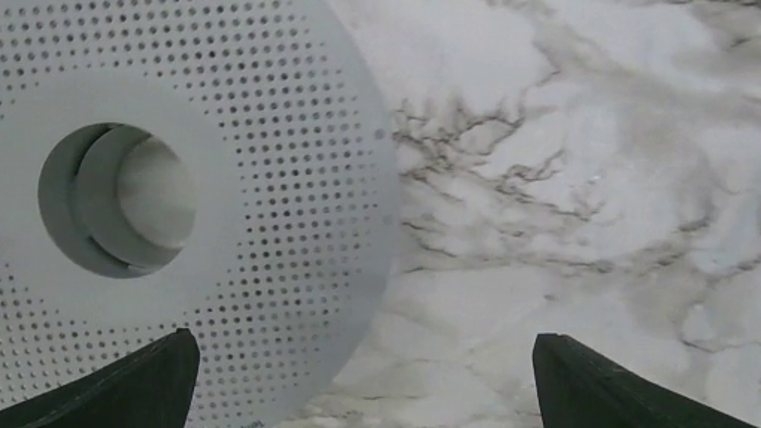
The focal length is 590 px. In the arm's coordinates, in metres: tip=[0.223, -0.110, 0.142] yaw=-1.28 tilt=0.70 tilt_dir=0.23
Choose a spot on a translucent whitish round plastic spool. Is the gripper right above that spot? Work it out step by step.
Translucent whitish round plastic spool: pixel (72, 32)
Where the gripper would land: (366, 297)
Gap right in the image ≈ -0.096 m
Gap up in the image ≈ 0.090 m
Image right, in the arm's axes = (cos(yaw), sin(yaw)) = (cos(-1.28), sin(-1.28)) = (0.287, -0.958)
Image up, in the arm's axes = (-sin(yaw), cos(yaw)) = (0.958, 0.287)
Move = gap right × image right + gap up × image up = -0.096 × (0.287, -0.958) + 0.090 × (0.958, 0.287) = (0.059, 0.118) m
Goal = tip + move = (0.223, -0.110) + (0.059, 0.118) = (0.282, 0.008) m
Distance to move = √(0.059² + 0.118²) = 0.132 m
Lined up (within 0.02 m)? 0.132 ≥ 0.02, so no
